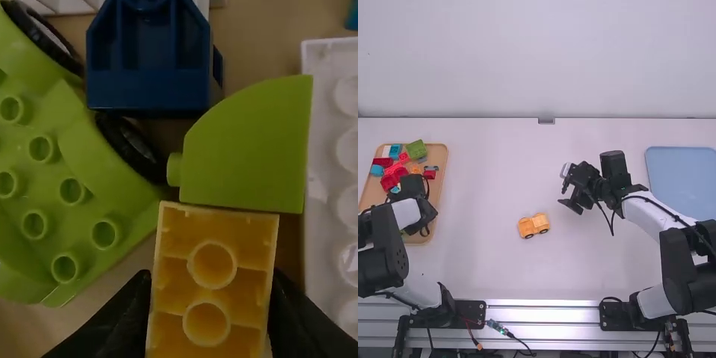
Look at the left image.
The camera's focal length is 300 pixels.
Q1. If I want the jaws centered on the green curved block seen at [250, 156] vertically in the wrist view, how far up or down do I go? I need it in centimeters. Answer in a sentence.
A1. You need 4.6 centimetres up.

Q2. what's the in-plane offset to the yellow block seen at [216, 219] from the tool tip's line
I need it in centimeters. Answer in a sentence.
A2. 0.2 centimetres right and 2.9 centimetres up should do it.

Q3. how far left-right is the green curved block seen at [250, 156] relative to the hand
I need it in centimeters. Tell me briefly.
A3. Looks like 1.0 centimetres right.

